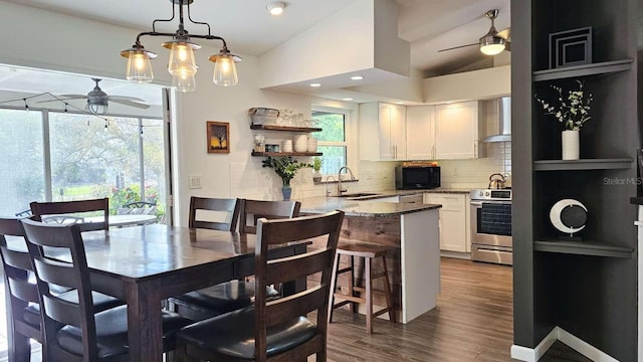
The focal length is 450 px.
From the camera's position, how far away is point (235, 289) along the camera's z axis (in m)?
2.54

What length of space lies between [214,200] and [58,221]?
276 cm

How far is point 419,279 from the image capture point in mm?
3607

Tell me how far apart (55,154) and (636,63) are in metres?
6.22

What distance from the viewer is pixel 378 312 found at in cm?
334

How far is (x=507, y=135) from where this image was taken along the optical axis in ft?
17.9

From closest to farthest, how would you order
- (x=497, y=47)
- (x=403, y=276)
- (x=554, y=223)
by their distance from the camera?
(x=554, y=223) → (x=403, y=276) → (x=497, y=47)

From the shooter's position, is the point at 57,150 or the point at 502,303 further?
the point at 57,150

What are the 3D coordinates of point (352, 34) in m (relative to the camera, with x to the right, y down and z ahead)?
(0.26, -1.23, 3.78)

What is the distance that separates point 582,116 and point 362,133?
136 inches

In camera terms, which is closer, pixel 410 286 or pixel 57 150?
pixel 410 286

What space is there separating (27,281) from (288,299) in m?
1.30

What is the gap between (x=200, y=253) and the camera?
6.41 feet

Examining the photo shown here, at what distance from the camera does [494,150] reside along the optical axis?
6176mm

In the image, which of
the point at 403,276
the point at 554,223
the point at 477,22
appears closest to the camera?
the point at 554,223

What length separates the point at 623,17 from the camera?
252 centimetres

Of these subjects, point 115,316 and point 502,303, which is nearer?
point 115,316

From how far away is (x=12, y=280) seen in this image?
6.81ft

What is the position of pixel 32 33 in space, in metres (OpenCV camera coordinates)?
(-1.92, -0.98, 3.00)

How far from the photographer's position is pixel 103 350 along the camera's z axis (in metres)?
1.72

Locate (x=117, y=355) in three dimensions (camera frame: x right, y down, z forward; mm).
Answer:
(-783, 668, 1727)

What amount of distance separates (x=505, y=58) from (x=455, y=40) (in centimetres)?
90

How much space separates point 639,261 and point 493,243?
10.1ft
